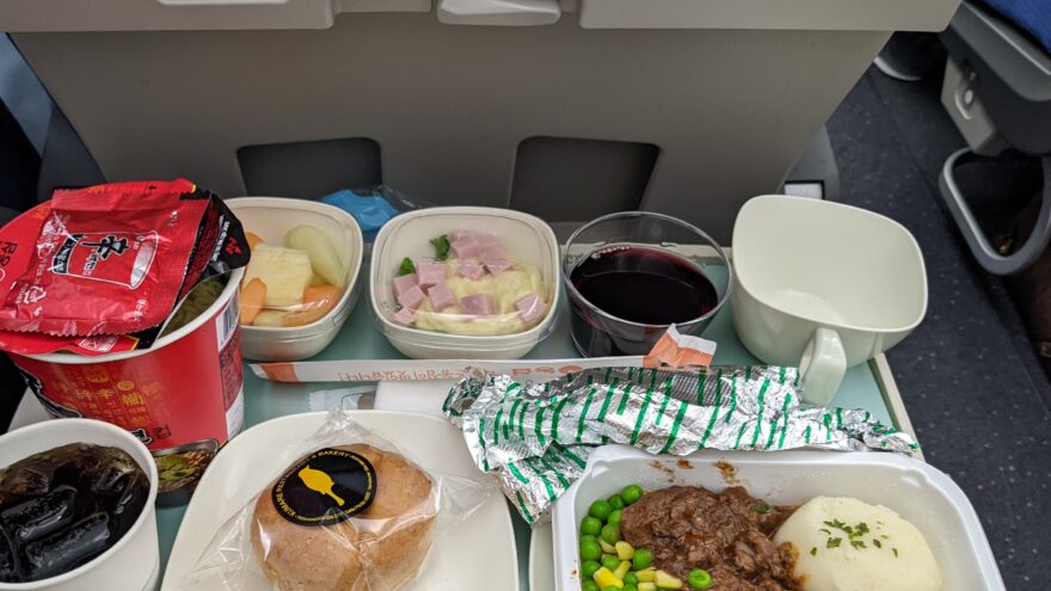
Along its longest axis, the green striped foil measures 18.5cm.
To fit around the instant noodle cup at pixel x=105, y=285, the fingers should spread 9.7cm.
From where the picture was taken, the instant noodle cup at pixel x=105, y=285 is about 38.4cm away.
The camera depth at the plastic wrap on bread roll is 40.1cm.
